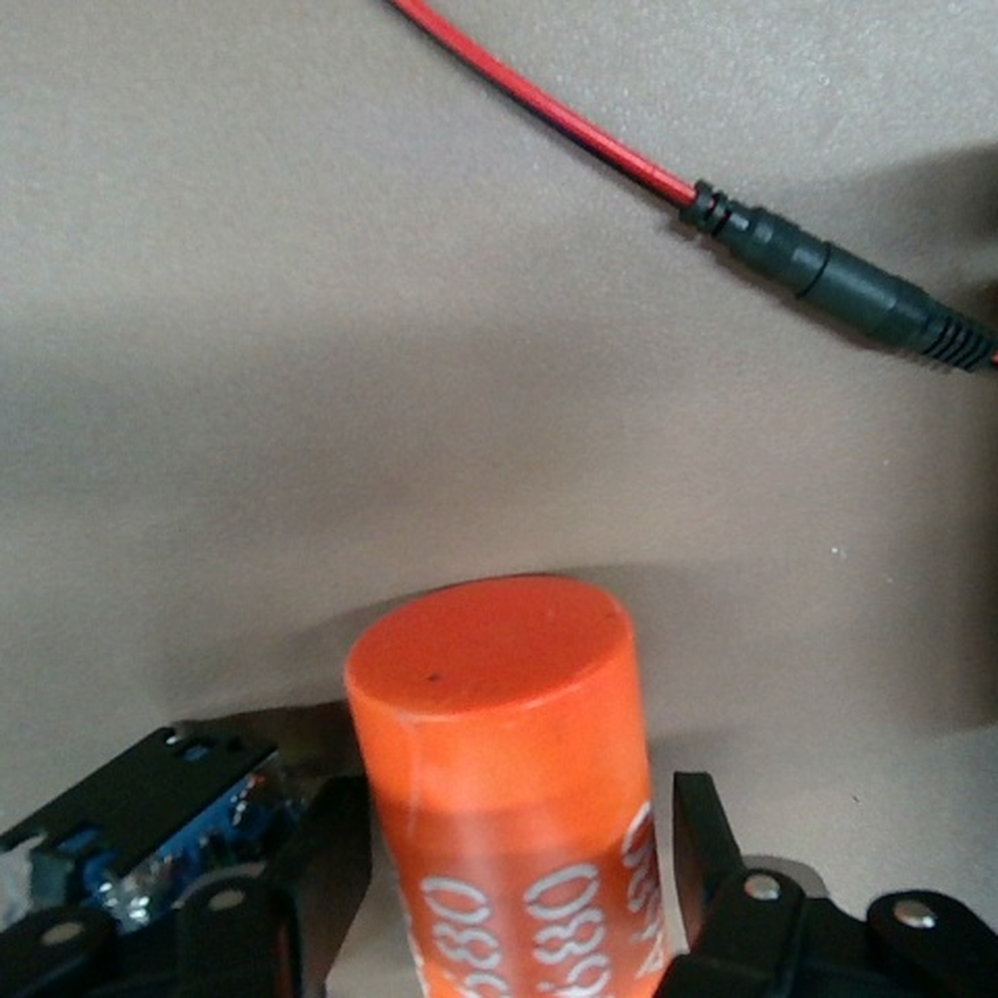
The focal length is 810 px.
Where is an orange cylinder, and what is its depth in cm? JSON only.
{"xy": [493, 691], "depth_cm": 11.5}
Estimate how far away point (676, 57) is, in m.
0.126
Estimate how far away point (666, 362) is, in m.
0.141
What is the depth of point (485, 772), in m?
0.113
